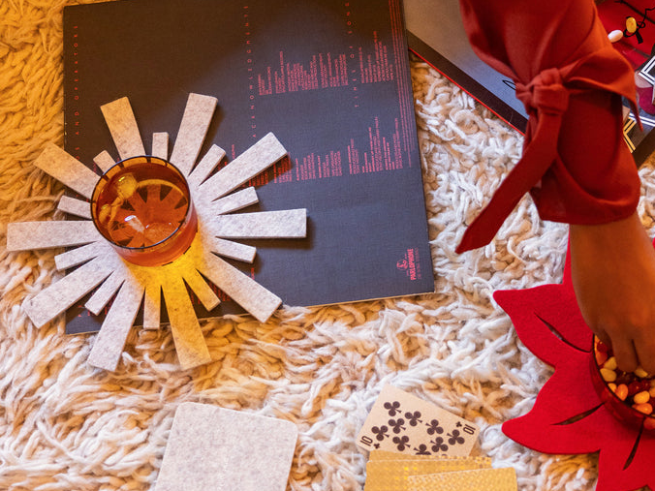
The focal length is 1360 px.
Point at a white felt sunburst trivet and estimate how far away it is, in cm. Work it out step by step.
Position in the image: (176, 273)
Endpoints: (24, 310), (286, 153)
Span in pixels = sqrt((286 - 24)^2 + (310 - 153)^2) = 305 px
Physical span ≈ 26.7 cm
Distance = focal length * physical span / span in pixels = 1360 * 26.7 / 305 = 119.1 cm
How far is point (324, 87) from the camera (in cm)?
125.2
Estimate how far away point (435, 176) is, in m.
1.22
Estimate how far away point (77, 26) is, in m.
1.28
